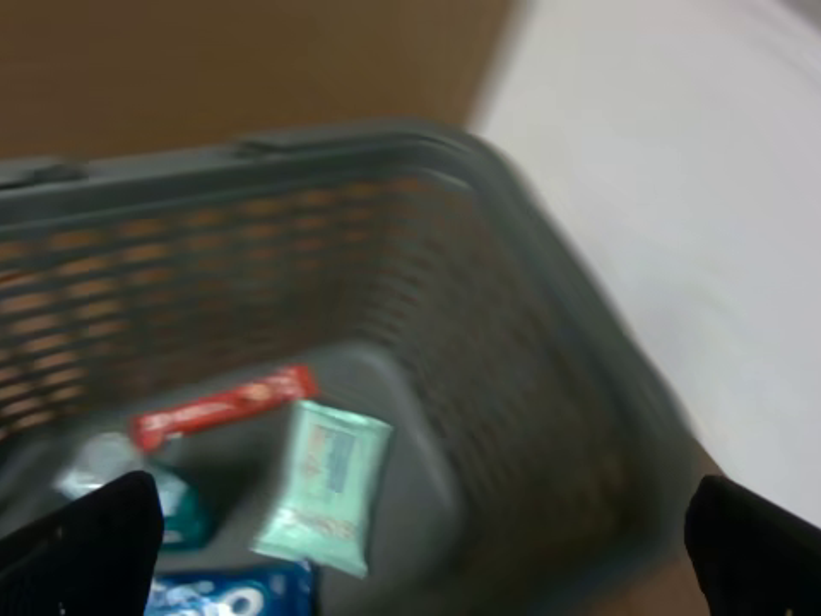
Which way is the pale green soft plastic packet at (317, 524) from the hand, and how far along each of the hand's axes? Measure in millimeters. Answer: I can touch the pale green soft plastic packet at (317, 524) with my fingertips by moving 82 mm to the left, 274 mm down and 248 mm forward.
how far in front of the tool tip is the basket at (96, 288), along the approach
Measure in millimeters. Answer: Ignoring sideways offset, the basket at (96, 288) is ahead of the fingertips along the approach axis by 251 mm.
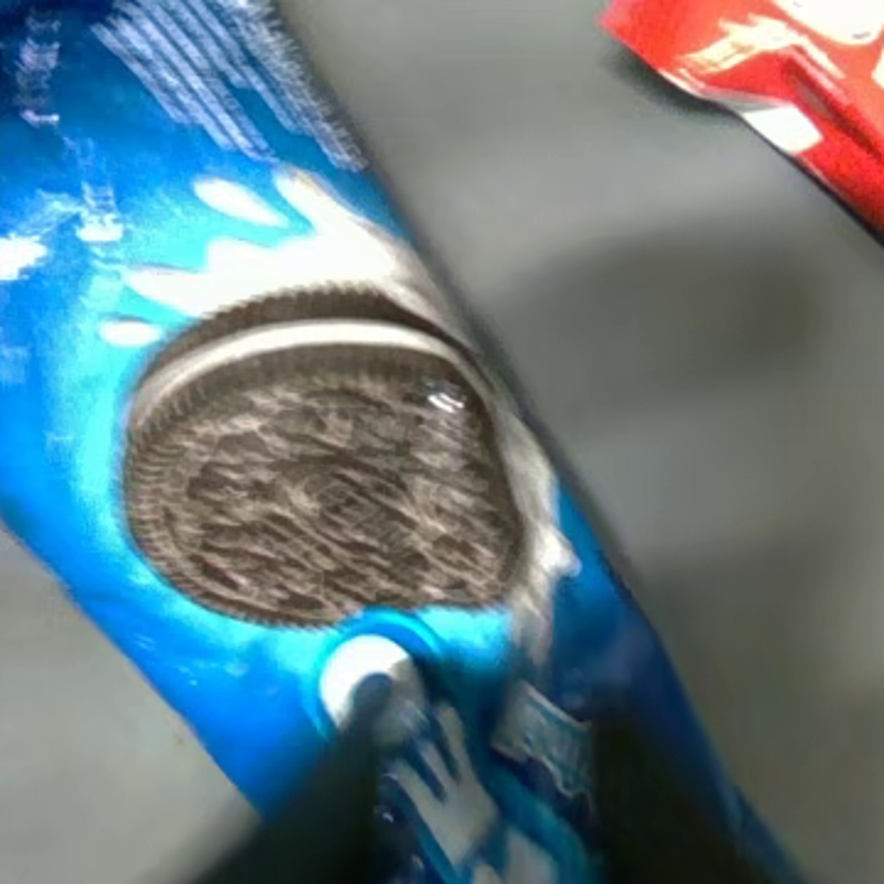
Which way is the blue snack packet at (62, 209) from the hand, and how far along each of the hand's axes? Measure in millimeters. Answer: I can touch the blue snack packet at (62, 209) with my fingertips by moving 45 mm to the left, 57 mm up and 19 mm forward.
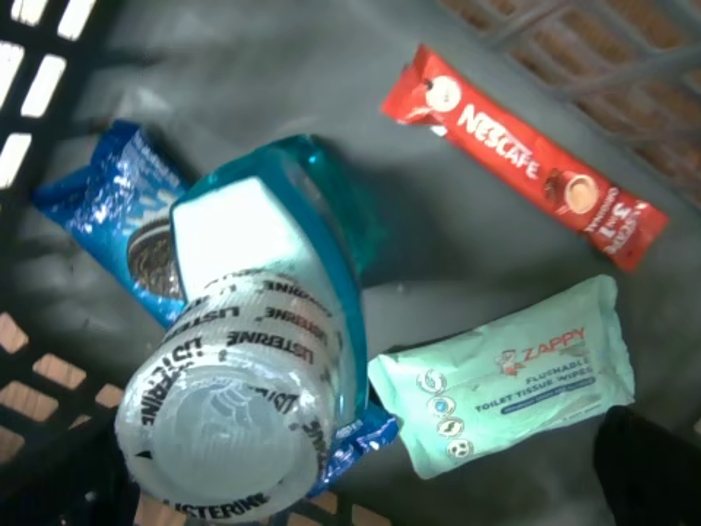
Which way is the blue snack packet at (110, 202) from the hand, and how far along each of the hand's axes? Measure in millimeters. Answer: I can touch the blue snack packet at (110, 202) with my fingertips by moving 114 mm to the left, 5 mm up and 128 mm forward.
